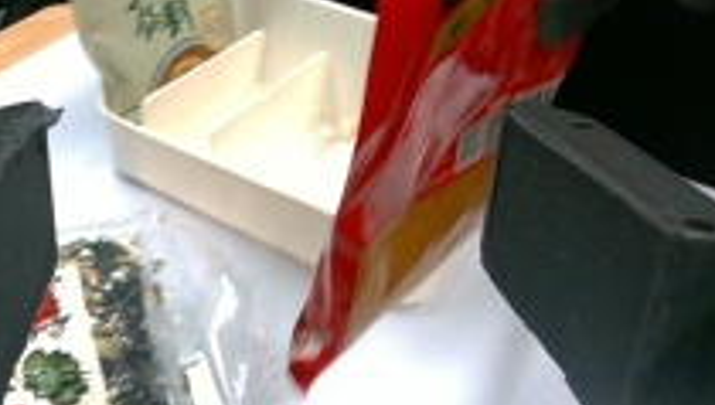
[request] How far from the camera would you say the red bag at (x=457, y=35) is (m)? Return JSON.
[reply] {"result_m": 0.209}
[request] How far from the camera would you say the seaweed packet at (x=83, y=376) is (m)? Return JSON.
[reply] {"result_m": 0.310}
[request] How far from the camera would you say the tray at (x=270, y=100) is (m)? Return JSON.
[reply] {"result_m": 0.444}
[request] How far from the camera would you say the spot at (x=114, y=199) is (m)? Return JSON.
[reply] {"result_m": 0.430}
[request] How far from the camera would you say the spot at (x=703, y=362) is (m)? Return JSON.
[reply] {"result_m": 0.085}
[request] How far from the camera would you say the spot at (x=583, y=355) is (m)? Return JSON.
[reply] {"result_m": 0.094}
